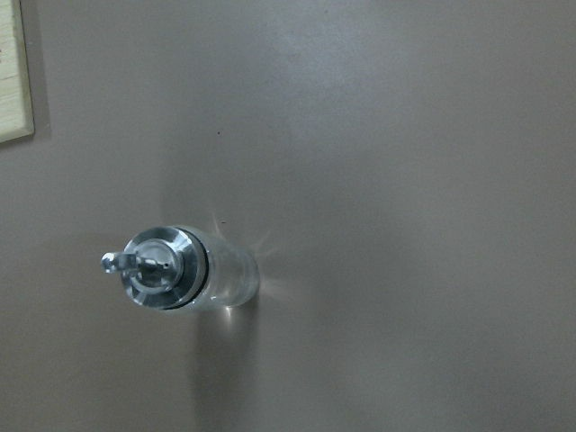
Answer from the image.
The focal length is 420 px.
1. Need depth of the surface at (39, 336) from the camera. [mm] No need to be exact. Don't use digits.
Four hundred twenty-eight millimetres.
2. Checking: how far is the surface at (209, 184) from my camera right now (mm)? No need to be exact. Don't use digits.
Four hundred thirty-one millimetres.
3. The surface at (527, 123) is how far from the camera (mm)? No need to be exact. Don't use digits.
Four hundred three millimetres.
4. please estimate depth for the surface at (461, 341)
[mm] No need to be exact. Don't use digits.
Three hundred eighty-one millimetres.
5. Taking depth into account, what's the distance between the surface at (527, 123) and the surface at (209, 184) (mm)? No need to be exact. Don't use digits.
Three hundred twenty millimetres.
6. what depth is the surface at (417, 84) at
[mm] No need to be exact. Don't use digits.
Four hundred twenty-one millimetres.
